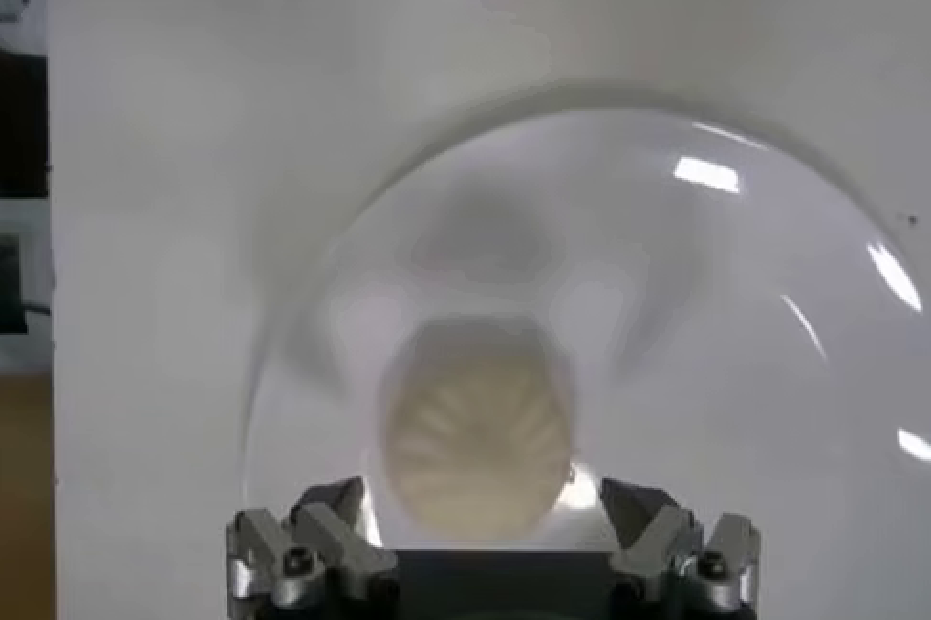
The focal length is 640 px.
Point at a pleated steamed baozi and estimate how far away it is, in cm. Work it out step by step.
Pixel: (480, 448)
Opposite edges: (385, 446), (570, 446)
Size in pixels = 570 - 385 = 185 px
True size ≈ 8.1 cm
Distance = focal length · true size / size in pixels = 640 · 8.1 / 185 = 28.0 cm
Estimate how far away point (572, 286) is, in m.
0.279
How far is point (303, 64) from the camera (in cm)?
28.0
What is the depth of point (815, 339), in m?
0.287
